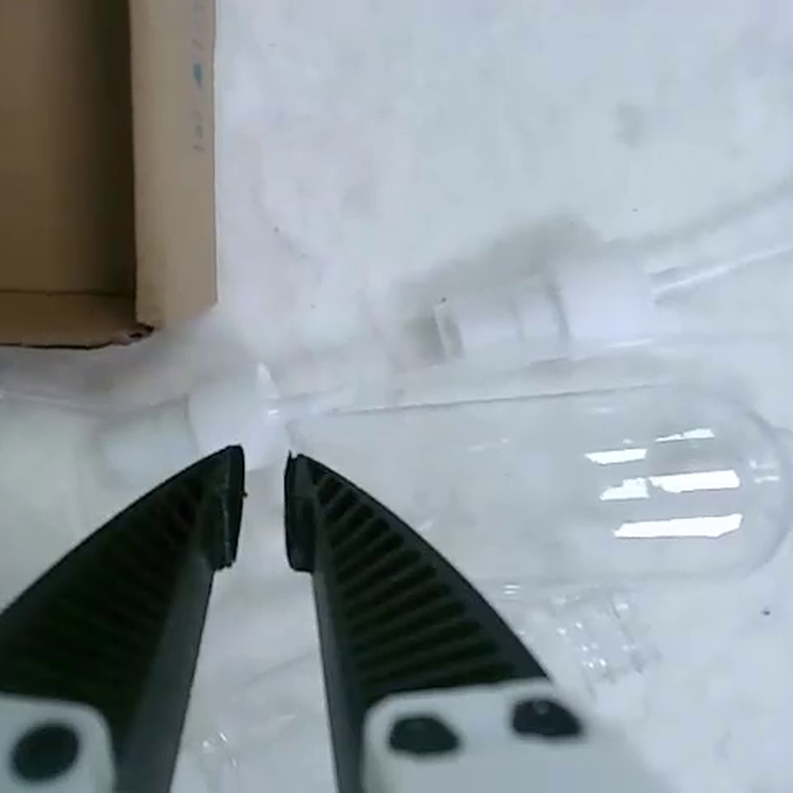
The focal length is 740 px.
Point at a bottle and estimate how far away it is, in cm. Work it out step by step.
Pixel: (623, 486)
Edge pixels: (548, 398), (564, 588)
Apparent size = √((564 − 548)² + (588 − 398)²) = 191 px
Actual size ≈ 5.0 cm
Depth = focal length × actual size ÷ apparent size = 740 × 5.0 ÷ 191 = 19.4 cm
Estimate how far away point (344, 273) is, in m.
0.183
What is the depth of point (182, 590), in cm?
10.6
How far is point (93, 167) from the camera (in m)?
0.178
